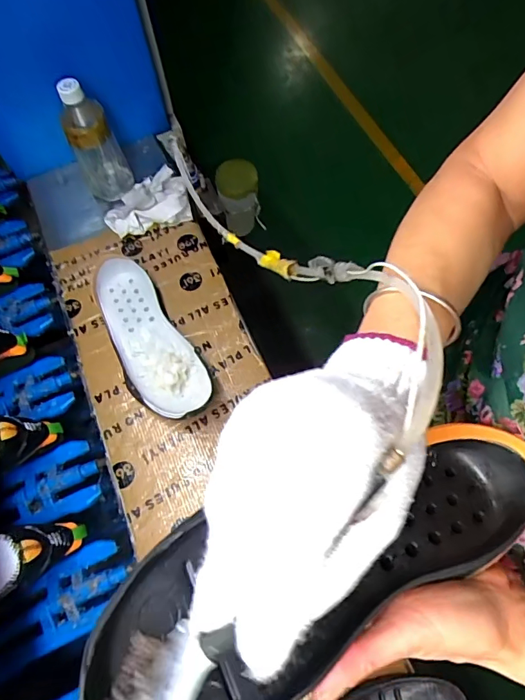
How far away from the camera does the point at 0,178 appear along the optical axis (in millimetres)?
833

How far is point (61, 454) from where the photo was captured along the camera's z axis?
636 millimetres

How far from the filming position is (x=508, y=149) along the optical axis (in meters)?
0.29

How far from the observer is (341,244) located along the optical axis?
2081 millimetres

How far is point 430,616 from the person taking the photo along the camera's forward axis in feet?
0.75

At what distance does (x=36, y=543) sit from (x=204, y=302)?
371mm

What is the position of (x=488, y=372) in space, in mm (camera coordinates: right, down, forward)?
(159, 16, 323)

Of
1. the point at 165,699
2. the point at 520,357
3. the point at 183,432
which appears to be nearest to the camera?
the point at 165,699

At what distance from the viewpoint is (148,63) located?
0.79m

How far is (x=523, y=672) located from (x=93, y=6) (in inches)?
35.30

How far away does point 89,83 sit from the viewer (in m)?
0.85

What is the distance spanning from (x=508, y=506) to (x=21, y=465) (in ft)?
1.98

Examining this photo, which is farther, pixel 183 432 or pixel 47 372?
pixel 47 372

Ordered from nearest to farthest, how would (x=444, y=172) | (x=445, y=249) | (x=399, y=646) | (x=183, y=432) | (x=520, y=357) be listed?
(x=399, y=646) < (x=520, y=357) < (x=445, y=249) < (x=444, y=172) < (x=183, y=432)

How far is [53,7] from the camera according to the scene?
0.68 metres

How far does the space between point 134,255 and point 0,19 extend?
403 millimetres

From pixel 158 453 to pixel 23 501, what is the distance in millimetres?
199

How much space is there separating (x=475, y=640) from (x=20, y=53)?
0.98 m

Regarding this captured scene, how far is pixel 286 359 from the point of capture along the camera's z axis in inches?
55.19

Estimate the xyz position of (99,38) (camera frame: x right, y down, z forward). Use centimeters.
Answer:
(-26.5, -50.6, 74.6)

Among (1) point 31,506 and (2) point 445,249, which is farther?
(1) point 31,506

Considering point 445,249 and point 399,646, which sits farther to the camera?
point 445,249

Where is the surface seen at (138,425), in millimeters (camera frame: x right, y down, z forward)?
(-164, 100, 605)
